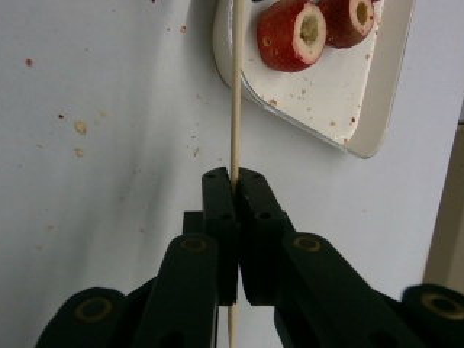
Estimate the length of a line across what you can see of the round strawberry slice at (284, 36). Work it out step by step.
True span ~ 3.1 cm
Opposite edges: (257, 36), (325, 36)
Apparent span = 325 - 257 = 68 px
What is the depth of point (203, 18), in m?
0.126
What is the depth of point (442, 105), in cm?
33.4
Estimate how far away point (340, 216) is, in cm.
22.1
